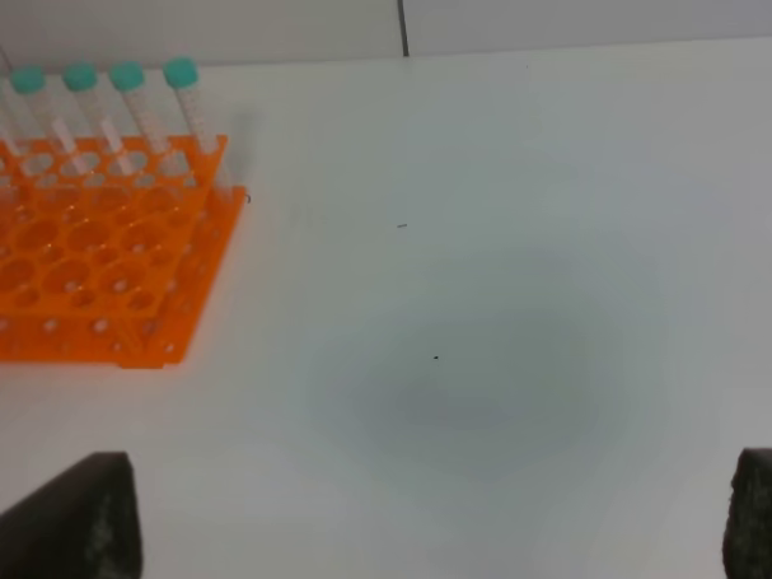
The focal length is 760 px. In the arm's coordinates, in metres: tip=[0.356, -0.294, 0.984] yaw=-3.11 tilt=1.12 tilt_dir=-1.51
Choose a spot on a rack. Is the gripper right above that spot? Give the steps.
Rack: at (96, 274)
Spot straight below the gripper: below the image
Offset right in the image ≈ -0.205 m
Offset up in the image ≈ 0.272 m
Image right, in the arm's axes = (cos(yaw), sin(yaw)) = (cos(-3.11), sin(-3.11)) = (-1.000, -0.032)
Image up, in the arm's axes = (-sin(yaw), cos(yaw)) = (0.032, -1.000)
Move = offset right · image right + offset up · image up = -0.205 · (-1.000, -0.032) + 0.272 · (0.032, -1.000) = (0.214, -0.265) m
Goal = tip + move = (0.356, -0.294) + (0.214, -0.265) = (0.570, -0.559) m
Distance to move = √(0.214² + (-0.265)²) = 0.341 m
Lined up (within 0.02 m)? 0.341 ≥ 0.02, so no
